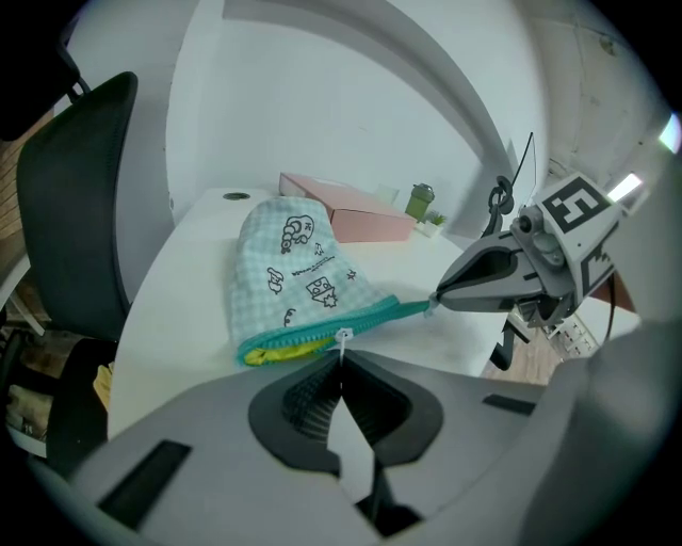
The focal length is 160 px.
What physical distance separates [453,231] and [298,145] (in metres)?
1.52

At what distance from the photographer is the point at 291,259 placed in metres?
0.16

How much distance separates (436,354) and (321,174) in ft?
2.15

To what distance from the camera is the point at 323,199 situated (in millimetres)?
256

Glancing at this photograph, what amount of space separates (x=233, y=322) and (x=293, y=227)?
0.10 m

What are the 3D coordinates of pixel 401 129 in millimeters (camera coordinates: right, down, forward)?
(272, -631, 551)

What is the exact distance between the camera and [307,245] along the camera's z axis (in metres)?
0.17

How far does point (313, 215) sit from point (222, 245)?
129 mm

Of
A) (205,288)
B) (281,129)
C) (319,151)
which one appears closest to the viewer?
(205,288)

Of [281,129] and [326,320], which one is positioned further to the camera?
[281,129]

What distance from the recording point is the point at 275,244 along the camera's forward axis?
0.14 meters

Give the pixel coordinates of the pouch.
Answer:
[294,266]

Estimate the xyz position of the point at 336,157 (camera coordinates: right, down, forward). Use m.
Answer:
(-0.014, -0.441, 0.545)

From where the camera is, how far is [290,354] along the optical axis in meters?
0.10

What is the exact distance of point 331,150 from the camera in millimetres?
523

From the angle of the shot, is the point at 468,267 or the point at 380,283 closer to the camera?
the point at 468,267

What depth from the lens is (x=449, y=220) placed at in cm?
118.1

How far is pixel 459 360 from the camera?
0.14 m
